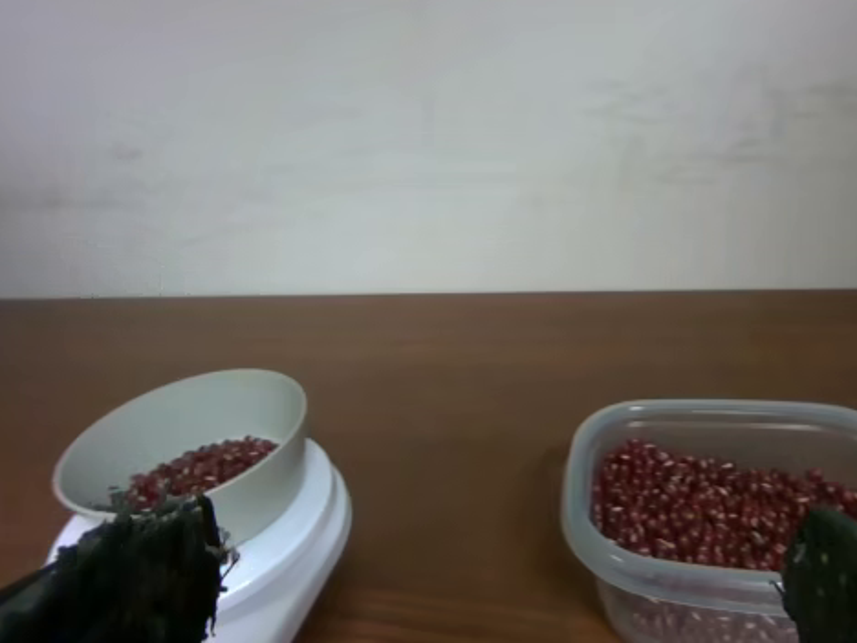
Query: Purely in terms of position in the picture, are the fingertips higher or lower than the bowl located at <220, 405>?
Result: lower
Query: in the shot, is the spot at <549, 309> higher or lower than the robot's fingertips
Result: higher
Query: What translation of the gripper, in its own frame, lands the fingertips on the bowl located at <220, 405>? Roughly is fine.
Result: 18 cm to the left; 13 cm down; 23 cm forward
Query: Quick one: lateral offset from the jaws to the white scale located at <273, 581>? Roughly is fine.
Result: 12 cm to the left
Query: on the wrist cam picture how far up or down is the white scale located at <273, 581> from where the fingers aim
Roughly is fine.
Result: 17 cm down
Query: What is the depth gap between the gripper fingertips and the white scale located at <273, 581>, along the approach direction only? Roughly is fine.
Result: 13 cm
